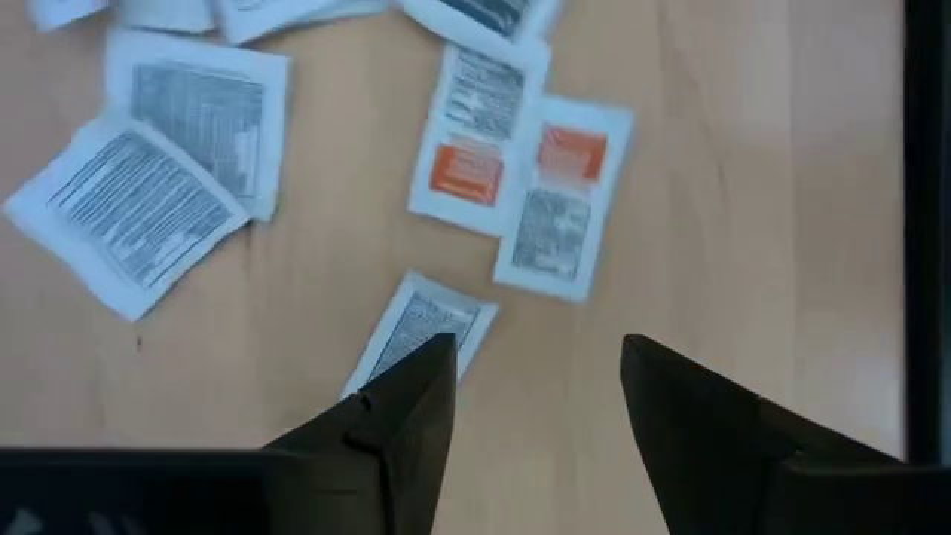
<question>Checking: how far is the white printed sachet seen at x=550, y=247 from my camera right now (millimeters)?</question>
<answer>145 millimeters.</answer>
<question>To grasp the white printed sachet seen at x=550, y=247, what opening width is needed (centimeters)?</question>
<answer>2.7 centimeters.</answer>
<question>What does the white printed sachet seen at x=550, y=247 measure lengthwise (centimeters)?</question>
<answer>5.9 centimeters.</answer>
